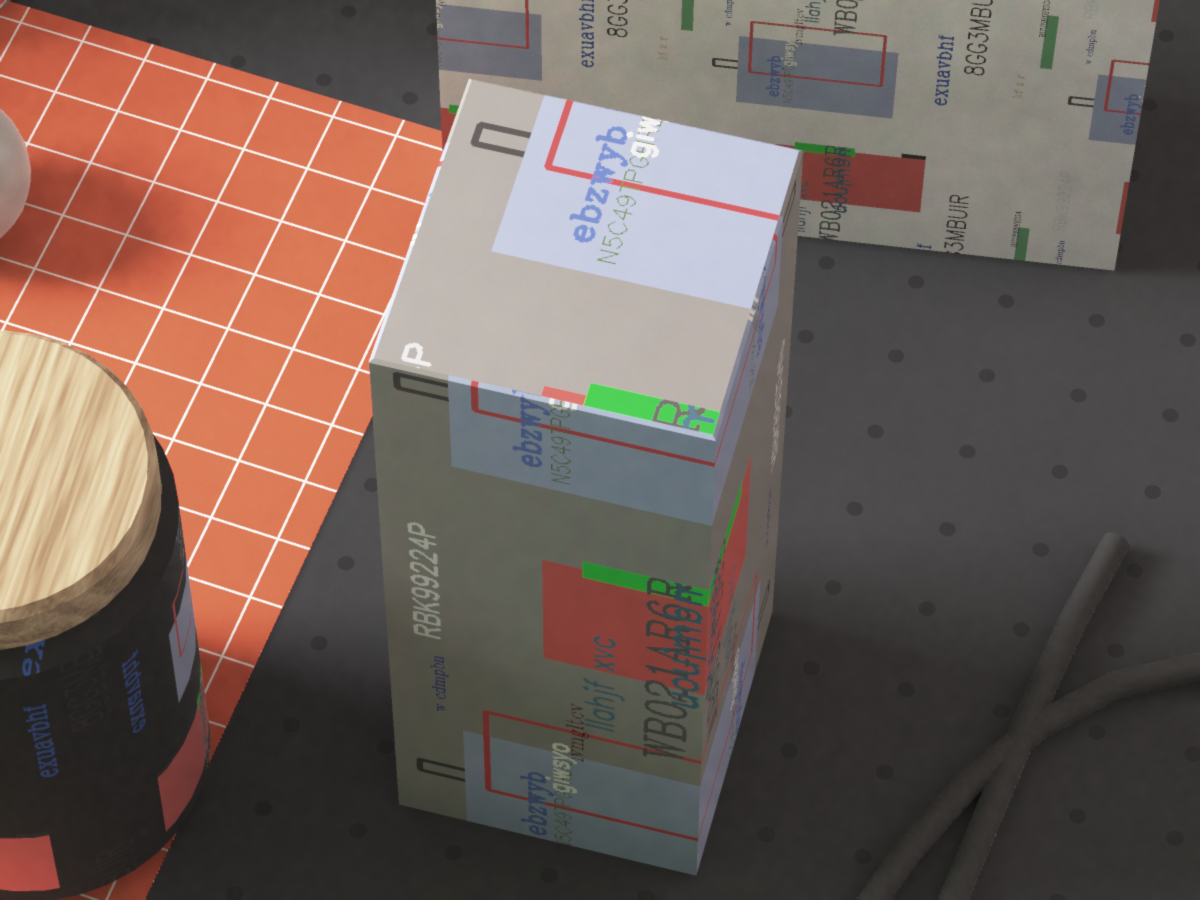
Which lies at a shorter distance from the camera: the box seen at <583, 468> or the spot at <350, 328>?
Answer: the box seen at <583, 468>
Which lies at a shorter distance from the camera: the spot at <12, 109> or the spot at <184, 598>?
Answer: the spot at <184, 598>
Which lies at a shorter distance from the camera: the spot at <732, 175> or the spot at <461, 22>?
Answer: the spot at <732, 175>
